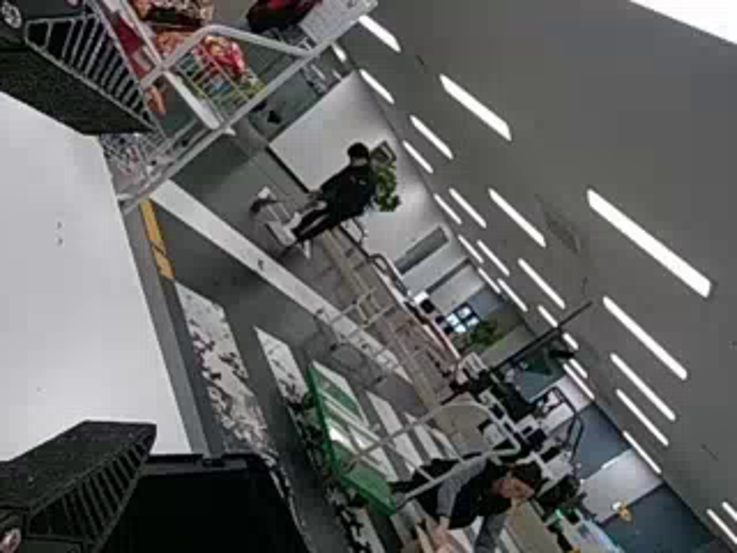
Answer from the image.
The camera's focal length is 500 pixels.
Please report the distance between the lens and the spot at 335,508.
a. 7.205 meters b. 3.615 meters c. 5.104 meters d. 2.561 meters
d
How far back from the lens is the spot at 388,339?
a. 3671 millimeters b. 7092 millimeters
b
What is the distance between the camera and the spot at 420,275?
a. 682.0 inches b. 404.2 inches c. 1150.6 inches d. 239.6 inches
b
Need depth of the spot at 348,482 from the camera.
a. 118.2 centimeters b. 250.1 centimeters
b
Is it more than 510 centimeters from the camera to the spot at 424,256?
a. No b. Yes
b
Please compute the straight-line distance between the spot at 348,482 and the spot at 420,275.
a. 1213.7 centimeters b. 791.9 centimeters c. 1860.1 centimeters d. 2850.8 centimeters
b
